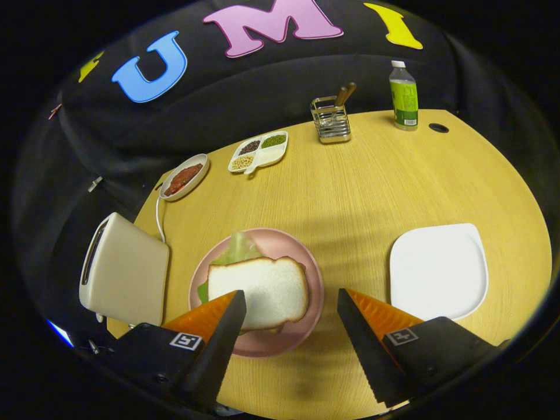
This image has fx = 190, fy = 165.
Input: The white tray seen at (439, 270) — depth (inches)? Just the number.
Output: 6.1
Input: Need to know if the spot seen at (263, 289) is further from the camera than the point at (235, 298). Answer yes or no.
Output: yes
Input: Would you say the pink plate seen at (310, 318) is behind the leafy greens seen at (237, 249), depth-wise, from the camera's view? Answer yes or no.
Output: no
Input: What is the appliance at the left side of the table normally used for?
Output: It is a toaster, which is used for browning slices of bread.
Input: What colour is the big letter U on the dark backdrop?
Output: Light blue
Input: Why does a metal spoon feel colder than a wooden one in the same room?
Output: Metal conducts heat away from your hand faster than wood does.
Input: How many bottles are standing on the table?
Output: There is one bottle on the table.
